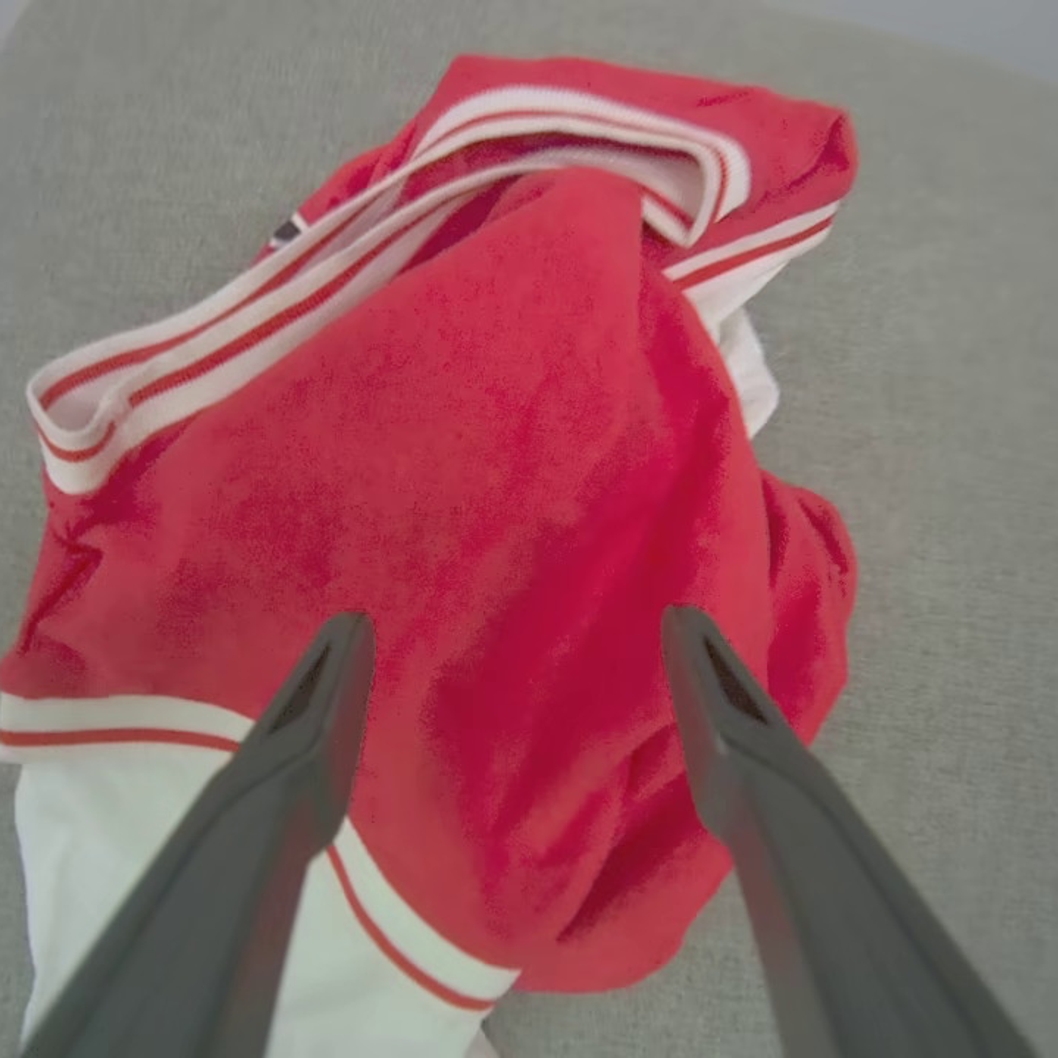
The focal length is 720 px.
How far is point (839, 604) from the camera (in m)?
0.197
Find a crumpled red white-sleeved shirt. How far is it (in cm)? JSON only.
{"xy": [475, 410], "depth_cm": 14.9}
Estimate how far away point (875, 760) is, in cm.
20.6
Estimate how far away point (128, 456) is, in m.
0.172
